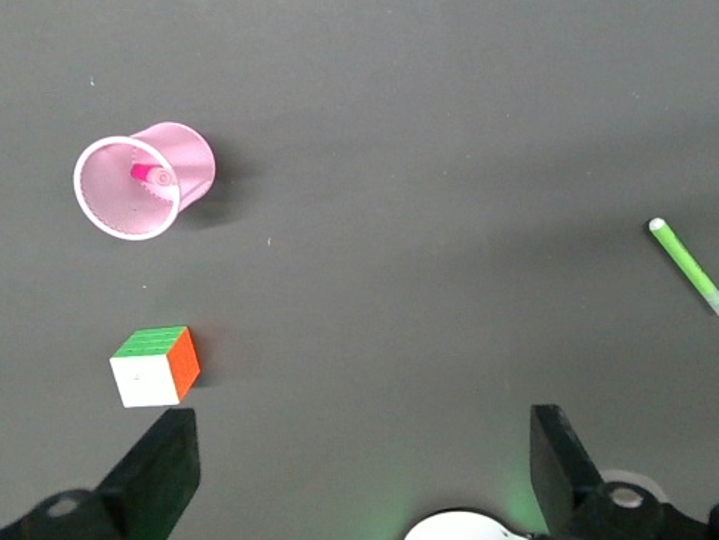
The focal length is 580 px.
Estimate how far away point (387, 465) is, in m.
0.68
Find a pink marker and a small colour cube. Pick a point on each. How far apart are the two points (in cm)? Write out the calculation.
Pink marker: at (150, 175), depth: about 48.4 cm
Small colour cube: at (154, 367), depth: about 58.1 cm
Offset in the image plane: about 19.0 cm
Depth offset = 58.1 - 48.4 = 9.7 cm
Straight-line distance = sqrt(offset in the image plane^2 + depth offset^2) = sqrt(19.0^2 + 9.7^2) = 21.3 cm
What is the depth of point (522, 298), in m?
0.60
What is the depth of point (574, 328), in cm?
60.9
